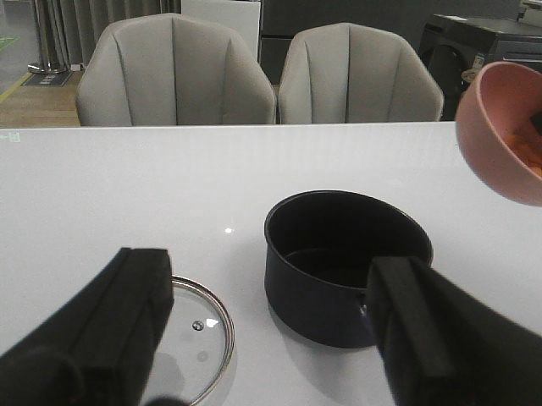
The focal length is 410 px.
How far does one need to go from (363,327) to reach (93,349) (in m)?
0.344

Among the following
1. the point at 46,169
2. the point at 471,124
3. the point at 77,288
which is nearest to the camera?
the point at 471,124

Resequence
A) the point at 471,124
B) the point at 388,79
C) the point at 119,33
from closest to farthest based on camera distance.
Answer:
1. the point at 471,124
2. the point at 119,33
3. the point at 388,79

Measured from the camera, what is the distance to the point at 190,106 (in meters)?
1.129

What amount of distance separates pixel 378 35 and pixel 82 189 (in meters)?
0.944

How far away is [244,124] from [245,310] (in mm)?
730

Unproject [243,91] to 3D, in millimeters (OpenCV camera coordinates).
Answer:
(-74, -242, 1085)

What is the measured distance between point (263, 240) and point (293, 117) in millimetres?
633

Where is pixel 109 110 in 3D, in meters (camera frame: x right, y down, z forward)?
(-0.389, -0.177, 1.002)

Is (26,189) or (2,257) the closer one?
(2,257)

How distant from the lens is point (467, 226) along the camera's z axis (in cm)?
61.7

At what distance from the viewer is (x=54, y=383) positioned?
0.216ft

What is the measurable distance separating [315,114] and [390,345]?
1142 mm

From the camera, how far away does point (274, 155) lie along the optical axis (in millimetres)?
784

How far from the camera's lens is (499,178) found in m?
0.315

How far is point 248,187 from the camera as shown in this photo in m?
0.671

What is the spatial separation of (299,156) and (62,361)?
28.57 inches

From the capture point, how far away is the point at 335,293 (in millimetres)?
359

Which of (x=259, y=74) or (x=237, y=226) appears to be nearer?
(x=237, y=226)

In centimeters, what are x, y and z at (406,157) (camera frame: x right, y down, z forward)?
(26.3, -5.2, 81.4)

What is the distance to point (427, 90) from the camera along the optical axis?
3.826 ft

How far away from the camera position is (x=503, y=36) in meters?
1.812
